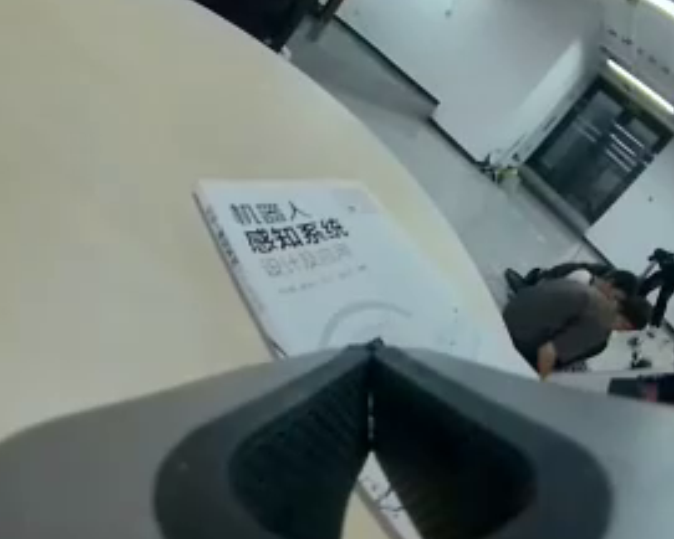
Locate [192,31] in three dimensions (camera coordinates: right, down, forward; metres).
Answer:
(-0.234, -0.354, 0.484)

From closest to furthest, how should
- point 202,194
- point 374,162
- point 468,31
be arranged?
point 202,194 < point 374,162 < point 468,31

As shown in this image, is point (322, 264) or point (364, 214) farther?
point (364, 214)

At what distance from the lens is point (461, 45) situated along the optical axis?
13.380 feet

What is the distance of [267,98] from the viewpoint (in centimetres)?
47.7

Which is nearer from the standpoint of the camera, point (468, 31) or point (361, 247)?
point (361, 247)

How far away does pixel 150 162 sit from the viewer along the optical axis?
10.55 inches

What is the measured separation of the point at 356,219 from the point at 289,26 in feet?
2.821

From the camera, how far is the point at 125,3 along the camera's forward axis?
413mm

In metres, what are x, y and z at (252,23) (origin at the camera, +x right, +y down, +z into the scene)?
(-0.251, -0.661, 0.874)

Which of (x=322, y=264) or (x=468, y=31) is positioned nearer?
(x=322, y=264)

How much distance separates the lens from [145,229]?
230 mm

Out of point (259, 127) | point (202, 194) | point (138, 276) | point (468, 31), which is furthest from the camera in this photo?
point (468, 31)

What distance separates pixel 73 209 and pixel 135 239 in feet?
0.138

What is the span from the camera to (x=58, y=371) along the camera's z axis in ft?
0.505

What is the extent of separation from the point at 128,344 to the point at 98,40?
0.344m

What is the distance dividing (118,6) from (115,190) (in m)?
0.376

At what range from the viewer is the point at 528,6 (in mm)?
3397

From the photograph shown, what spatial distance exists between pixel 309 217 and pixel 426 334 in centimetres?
13.8

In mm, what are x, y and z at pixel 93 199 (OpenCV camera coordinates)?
(-156, -37, 218)

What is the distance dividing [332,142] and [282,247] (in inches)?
10.50

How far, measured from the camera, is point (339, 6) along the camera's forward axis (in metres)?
4.612

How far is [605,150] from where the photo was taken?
14.195ft
